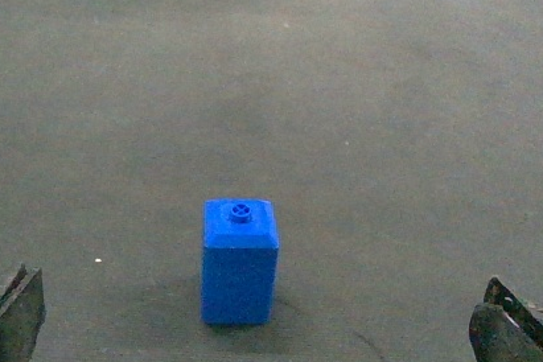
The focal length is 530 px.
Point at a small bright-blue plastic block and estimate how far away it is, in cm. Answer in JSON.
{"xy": [241, 263], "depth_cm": 32.1}
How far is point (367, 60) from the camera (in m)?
0.799
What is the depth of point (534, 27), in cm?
99.3
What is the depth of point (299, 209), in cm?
46.3
